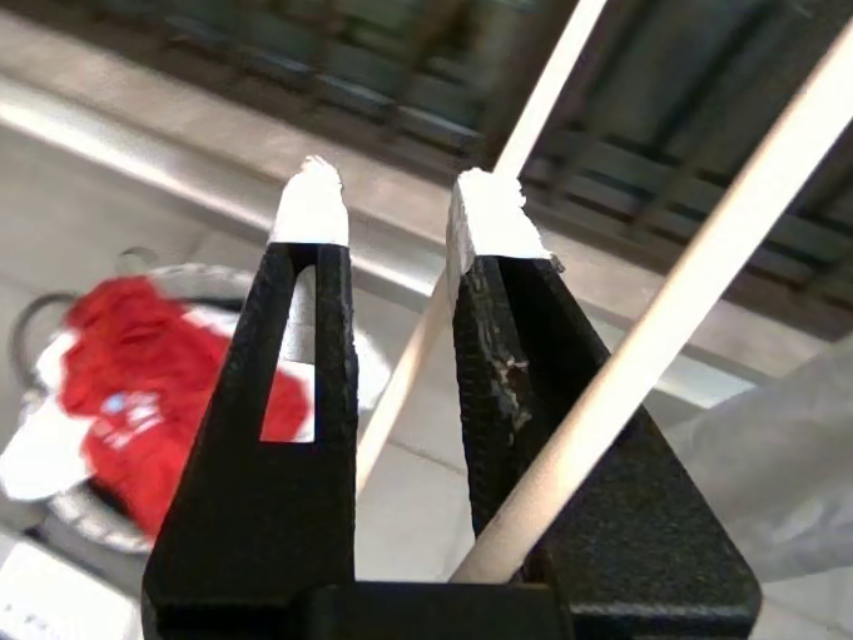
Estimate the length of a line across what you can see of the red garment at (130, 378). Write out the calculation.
True size ≈ 22.2 cm
Edge pixels: (94, 475), (161, 296)
Apparent size = √((161 - 94)² + (475 - 296)²) = 191 px
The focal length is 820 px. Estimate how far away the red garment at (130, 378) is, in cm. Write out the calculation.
Depth = focal length · true size / apparent size = 820 · 22.2 / 191 = 95.3 cm
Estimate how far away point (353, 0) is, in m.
1.077
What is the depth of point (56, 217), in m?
1.451
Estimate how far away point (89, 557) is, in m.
1.149
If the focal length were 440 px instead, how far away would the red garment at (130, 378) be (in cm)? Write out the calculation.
Depth = focal length · true size / apparent size = 440 · 22.2 / 191 = 51.1 cm
